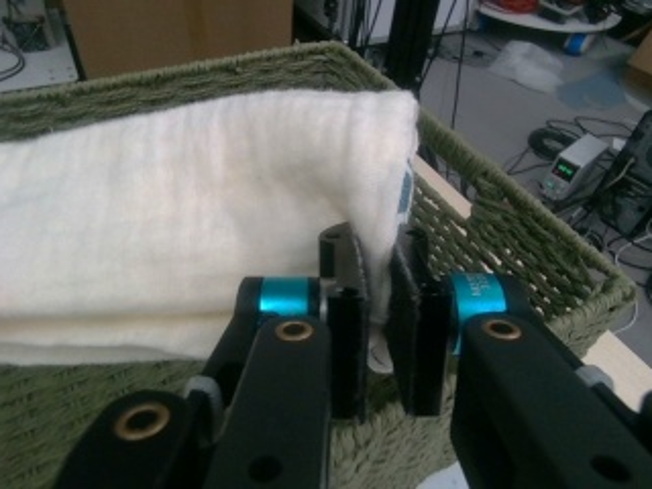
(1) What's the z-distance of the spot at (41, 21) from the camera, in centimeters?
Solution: 154.7 cm
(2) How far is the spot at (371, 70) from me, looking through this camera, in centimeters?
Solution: 30.1 cm
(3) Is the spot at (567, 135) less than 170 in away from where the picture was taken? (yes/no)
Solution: yes
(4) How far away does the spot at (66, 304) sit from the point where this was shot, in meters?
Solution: 0.161 m
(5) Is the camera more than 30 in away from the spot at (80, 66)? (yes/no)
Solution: yes
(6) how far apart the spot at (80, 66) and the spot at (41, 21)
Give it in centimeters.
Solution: 23.7 cm
